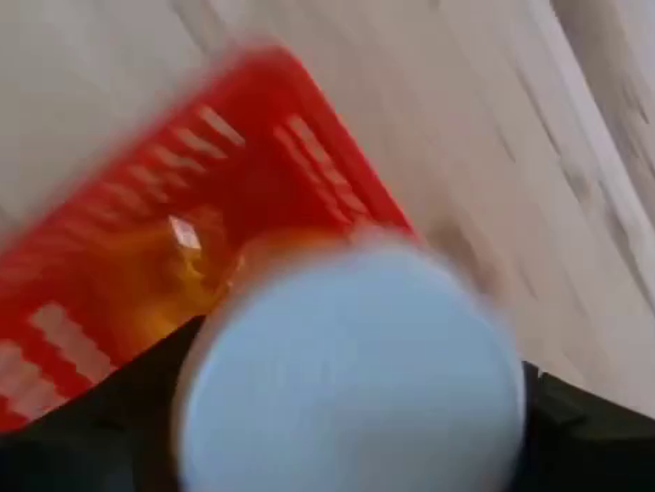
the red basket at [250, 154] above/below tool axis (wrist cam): Up: 3 cm
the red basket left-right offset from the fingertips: Left: 2 cm
